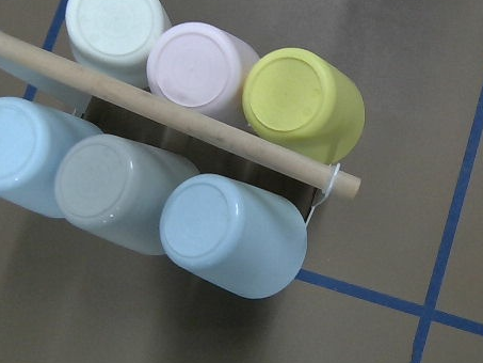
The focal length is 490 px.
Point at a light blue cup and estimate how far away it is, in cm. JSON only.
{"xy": [238, 235], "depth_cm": 27.4}
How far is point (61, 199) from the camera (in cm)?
28.9
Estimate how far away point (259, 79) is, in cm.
29.0
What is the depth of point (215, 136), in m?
0.270
